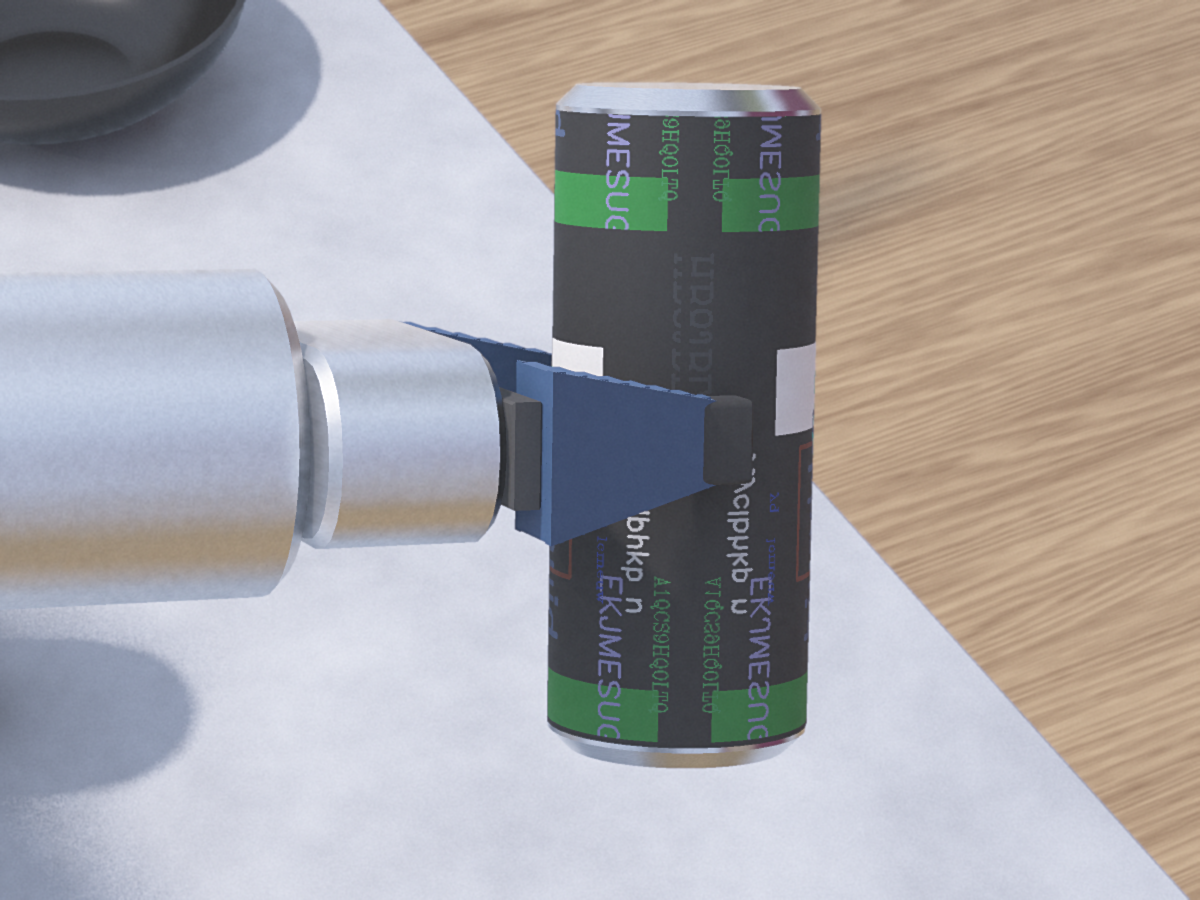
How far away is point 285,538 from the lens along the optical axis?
639 mm

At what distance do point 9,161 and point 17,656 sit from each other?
27.0cm

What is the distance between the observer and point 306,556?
3.663 feet

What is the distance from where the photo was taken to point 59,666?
1.075 metres

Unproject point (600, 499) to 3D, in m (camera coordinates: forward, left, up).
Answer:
(0.641, 0.000, -0.009)

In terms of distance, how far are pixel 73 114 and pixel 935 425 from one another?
4.192 feet

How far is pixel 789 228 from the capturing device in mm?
671

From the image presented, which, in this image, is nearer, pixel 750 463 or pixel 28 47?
pixel 750 463

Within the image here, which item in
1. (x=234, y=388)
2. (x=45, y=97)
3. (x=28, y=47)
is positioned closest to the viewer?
(x=234, y=388)

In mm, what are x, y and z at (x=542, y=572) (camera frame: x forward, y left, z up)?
(1113, 19, -40)

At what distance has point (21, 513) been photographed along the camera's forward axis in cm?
61.8

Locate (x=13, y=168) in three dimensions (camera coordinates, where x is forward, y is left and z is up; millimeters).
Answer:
(1280, 219, 105)

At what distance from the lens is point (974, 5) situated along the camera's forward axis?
286.4cm

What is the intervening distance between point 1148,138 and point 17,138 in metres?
1.605

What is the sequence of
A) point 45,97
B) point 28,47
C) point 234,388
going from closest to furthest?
point 234,388, point 45,97, point 28,47

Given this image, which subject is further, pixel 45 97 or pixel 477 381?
pixel 45 97

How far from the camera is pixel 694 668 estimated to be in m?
0.674

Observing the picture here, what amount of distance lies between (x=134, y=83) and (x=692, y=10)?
5.394 feet

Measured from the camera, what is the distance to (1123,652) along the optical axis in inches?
89.13

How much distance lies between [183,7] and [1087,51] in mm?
1589

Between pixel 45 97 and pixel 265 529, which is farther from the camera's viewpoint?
pixel 45 97

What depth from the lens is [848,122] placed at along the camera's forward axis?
2729 mm

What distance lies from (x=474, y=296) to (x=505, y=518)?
121mm
